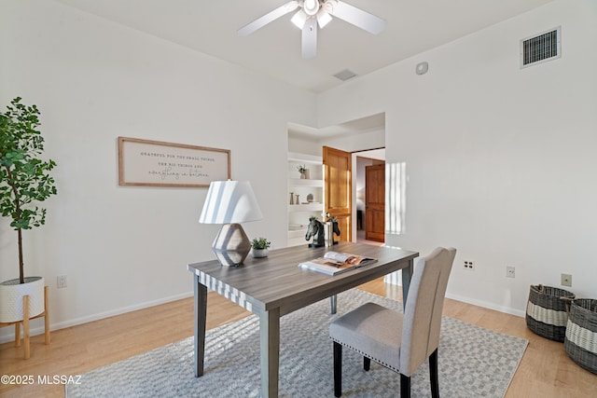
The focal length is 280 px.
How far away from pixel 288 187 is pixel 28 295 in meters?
3.17

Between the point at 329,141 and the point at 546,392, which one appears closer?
the point at 546,392

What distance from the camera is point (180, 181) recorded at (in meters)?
3.17

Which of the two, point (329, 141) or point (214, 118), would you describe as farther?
point (329, 141)

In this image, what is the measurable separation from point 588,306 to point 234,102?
404cm

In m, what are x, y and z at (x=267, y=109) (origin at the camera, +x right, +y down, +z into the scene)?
(-0.45, -1.28, 3.98)

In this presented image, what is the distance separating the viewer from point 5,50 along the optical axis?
2.23 meters

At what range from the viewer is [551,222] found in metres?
2.52

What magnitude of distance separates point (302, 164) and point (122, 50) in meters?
3.04

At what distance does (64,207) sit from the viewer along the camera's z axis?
8.15ft

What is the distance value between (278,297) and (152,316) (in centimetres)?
213

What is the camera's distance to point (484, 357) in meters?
1.98

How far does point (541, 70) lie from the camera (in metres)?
2.56

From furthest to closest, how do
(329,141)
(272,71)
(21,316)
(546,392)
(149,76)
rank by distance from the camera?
(329,141), (272,71), (149,76), (21,316), (546,392)

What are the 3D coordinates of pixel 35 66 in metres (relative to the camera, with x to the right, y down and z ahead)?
(-2.23, -1.12, 2.35)

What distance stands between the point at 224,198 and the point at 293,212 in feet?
10.6

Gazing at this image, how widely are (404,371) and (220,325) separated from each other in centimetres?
173

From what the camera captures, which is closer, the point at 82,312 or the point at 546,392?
the point at 546,392

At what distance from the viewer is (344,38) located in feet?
9.90

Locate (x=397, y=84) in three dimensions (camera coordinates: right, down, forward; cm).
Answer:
(128, -148, 357)

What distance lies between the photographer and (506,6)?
253cm

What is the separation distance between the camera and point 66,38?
8.13ft

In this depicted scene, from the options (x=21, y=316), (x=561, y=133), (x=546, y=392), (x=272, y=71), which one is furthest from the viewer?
(x=272, y=71)
